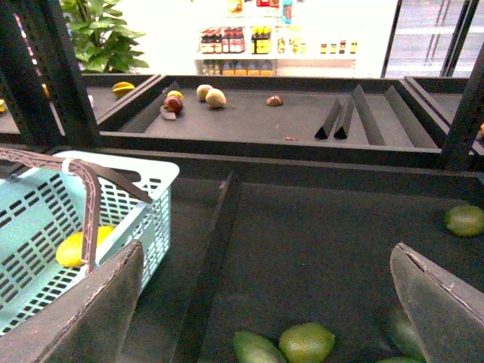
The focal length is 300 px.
sideways move to the lemon @ (306, 343) = 8.3 centimetres to the right
the lemon @ (306, 343) ahead of fingertips along the approach axis = 18.0 centimetres
